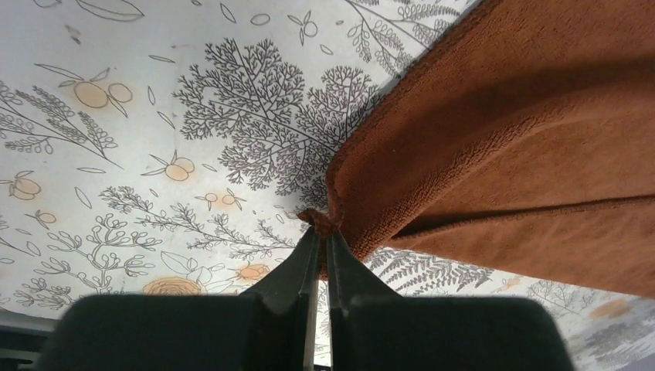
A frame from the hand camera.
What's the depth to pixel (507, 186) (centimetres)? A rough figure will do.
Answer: around 22 centimetres
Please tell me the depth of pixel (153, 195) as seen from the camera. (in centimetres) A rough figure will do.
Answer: around 17 centimetres
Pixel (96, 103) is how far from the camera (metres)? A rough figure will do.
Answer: around 0.14 metres
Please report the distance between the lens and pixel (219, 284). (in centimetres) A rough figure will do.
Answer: around 23 centimetres
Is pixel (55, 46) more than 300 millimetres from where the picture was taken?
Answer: no
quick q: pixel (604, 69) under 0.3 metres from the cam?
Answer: yes
